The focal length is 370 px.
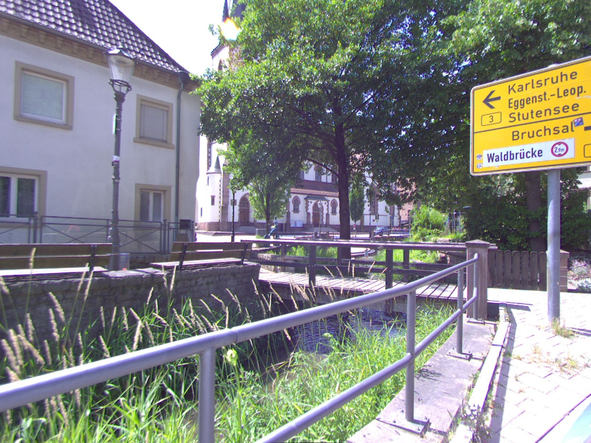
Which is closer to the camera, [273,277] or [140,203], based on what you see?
[273,277]

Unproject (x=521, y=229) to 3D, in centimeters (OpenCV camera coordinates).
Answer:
(868, 29, 1378)

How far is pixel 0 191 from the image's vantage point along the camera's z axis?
10.5 meters

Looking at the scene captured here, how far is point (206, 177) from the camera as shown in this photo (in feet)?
194

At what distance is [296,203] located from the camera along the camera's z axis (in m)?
62.6

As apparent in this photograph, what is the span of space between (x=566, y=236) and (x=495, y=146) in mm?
10526

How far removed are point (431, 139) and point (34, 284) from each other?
14.9 metres

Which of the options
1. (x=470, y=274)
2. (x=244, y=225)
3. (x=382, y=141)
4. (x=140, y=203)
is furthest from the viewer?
(x=244, y=225)

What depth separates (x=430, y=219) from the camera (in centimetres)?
2289

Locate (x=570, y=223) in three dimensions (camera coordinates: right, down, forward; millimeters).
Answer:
(9702, 69, 12551)

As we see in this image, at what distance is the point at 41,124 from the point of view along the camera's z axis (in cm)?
1084

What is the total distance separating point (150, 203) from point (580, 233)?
1523cm

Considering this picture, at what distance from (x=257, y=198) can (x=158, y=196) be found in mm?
13947

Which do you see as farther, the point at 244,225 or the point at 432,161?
the point at 244,225

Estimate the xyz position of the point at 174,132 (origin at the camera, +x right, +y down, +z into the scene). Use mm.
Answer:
(-4452, -3159, 13670)

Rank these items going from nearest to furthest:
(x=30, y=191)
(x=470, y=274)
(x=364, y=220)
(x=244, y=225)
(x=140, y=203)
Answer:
(x=470, y=274) → (x=30, y=191) → (x=140, y=203) → (x=244, y=225) → (x=364, y=220)

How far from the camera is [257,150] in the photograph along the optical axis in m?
11.7

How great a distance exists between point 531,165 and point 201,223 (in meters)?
58.6

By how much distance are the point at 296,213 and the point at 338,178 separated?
47.1 metres

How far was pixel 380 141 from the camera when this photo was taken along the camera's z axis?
1642 cm

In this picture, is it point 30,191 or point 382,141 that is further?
point 382,141

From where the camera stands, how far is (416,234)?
89.3ft

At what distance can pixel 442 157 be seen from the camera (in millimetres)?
16860
